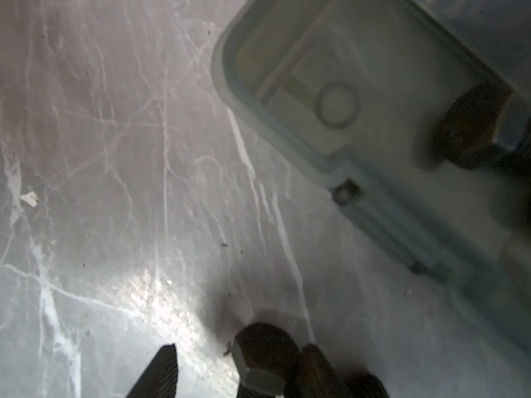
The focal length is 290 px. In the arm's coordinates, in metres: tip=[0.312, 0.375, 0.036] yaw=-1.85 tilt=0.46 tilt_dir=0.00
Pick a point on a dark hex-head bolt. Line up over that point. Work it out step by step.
Dark hex-head bolt: at (261, 365)
Where the gripper would land: (236, 354)
Gap right in the image ≈ 0.009 m
Gap up in the image ≈ -0.001 m
Image right, in the arm's axes = (cos(yaw), sin(yaw)) = (cos(-1.85), sin(-1.85)) = (-0.276, -0.961)
Image up, in the arm's axes = (-sin(yaw), cos(yaw)) = (0.961, -0.276)
Move = gap right × image right + gap up × image up = 0.009 × (-0.276, -0.961) + (-0.001) × (0.961, -0.276) = (-0.003, -0.008) m
Goal = tip + move = (0.312, 0.375) + (-0.003, -0.008) = (0.309, 0.367) m
Distance to move = √((-0.003)² + (-0.008)²) = 0.009 m
Lined up before moving (within 0.02 m)? 0.009 < 0.02, so yes
